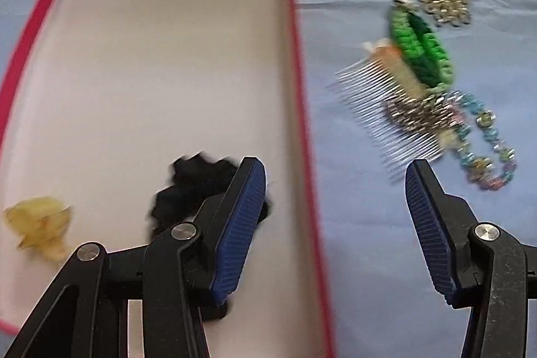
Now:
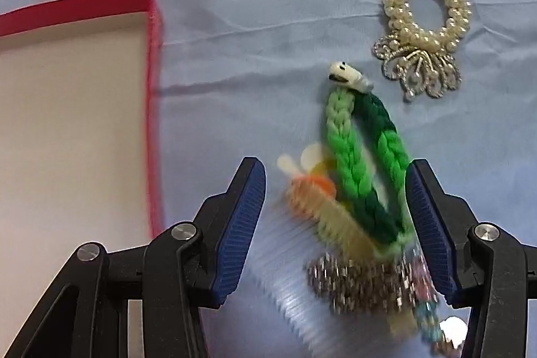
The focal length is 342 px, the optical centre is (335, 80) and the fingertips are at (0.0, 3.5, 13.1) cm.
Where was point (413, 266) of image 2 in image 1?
[450, 102]
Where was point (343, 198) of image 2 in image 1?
[406, 59]
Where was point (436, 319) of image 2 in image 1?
[467, 143]
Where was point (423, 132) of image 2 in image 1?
[448, 42]
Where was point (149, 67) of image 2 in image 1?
out of view
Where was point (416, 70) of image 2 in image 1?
[443, 9]
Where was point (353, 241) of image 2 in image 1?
[412, 84]
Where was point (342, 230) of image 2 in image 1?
[406, 77]
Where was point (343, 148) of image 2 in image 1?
[404, 35]
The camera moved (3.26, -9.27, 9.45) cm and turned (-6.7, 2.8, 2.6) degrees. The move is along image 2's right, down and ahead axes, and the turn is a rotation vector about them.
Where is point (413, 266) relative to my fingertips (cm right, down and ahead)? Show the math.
In image 1: (450, 102)
Lens distortion: too large to triangulate
Estimated depth ≈ 12.7 cm
Right of the camera ≈ 3.3 cm
Down from the camera ≈ 7.9 cm
From the fingertips = (right, down, depth) - fingertips = (3.3, 7.9, 12.7) - (0.0, 3.5, 13.1) = (3.3, 4.4, -0.4) cm
Would the fingertips close on that exact spot? no
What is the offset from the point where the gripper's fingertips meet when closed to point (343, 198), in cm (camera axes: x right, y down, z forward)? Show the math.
In image 1: (406, 59)
Lens distortion: small
Corrected for the turn = (406, 59) rotated by (6.7, -2.8, -2.6) degrees = (388, 16)
Disparity in y = 16 - 198 = -182 px
Pixels from centre = 16 - 80 = -64 px
Depth = (focal length × move down - pixels from centre × move ahead) / disparity = (342 × (-9.27) - (-64) × 9.45) / (-182) = (-3170.34 - (-604.8)) / (-182) = -2565.54 / (-182) = 14.1 cm
Right of the camera ≈ 0.4 cm
Down from the camera ≈ 5.0 cm
From the fingertips = (right, down, depth) - fingertips = (0.4, 5.0, 14.1) - (0.0, 3.5, 13.1) = (0.4, 1.5, 1.0) cm
Would the fingertips close on that exact spot? maybe
